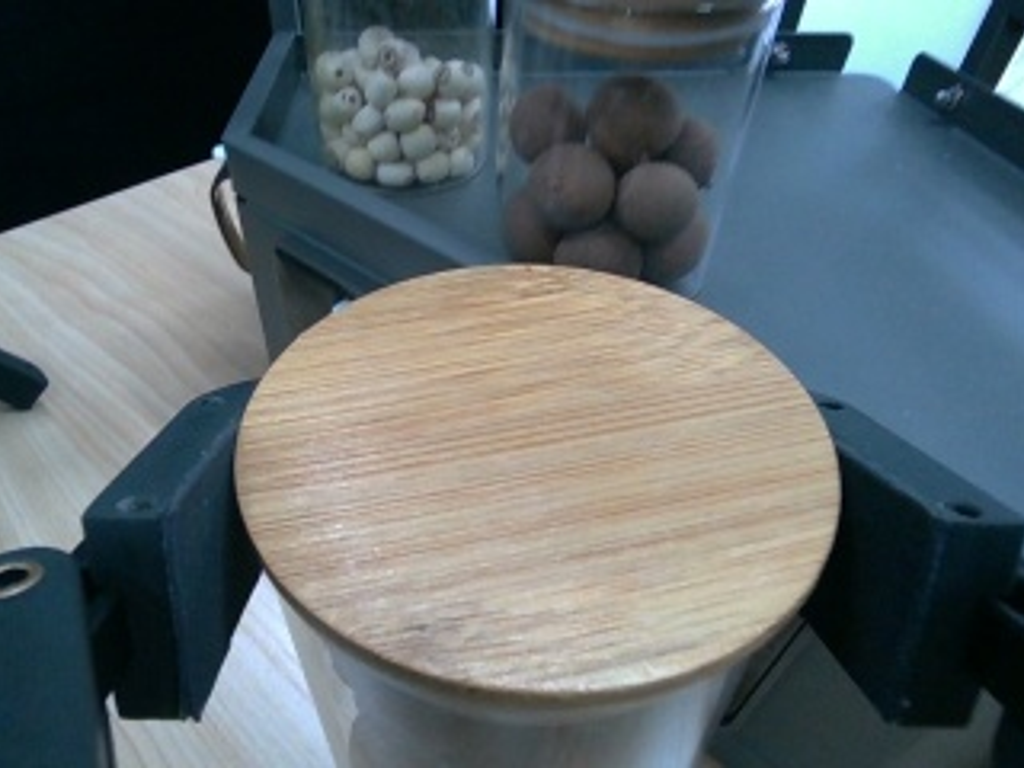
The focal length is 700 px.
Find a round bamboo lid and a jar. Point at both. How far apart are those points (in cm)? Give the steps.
Round bamboo lid: pixel (539, 478), depth: about 5.8 cm
Jar: pixel (635, 72), depth: about 13.5 cm
Offset in the image plane: about 7.5 cm
Depth offset = 13.5 - 5.8 = 7.7 cm
Distance = sqrt(offset in the image plane^2 + depth offset^2) = sqrt(7.5^2 + 7.7^2) = 10.7 cm
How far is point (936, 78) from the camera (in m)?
0.28
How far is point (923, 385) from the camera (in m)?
0.16
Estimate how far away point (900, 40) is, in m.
1.27
